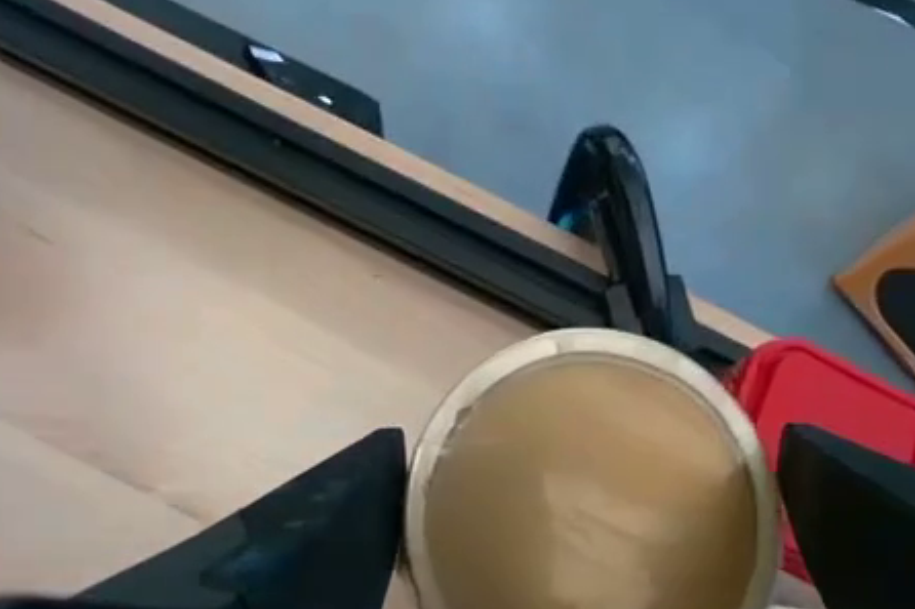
Input: How far from the tips of my gripper is the tan cylinder? Tell me briefly.
Output: The straight-line distance between the gripper tips and the tan cylinder is 1 cm.
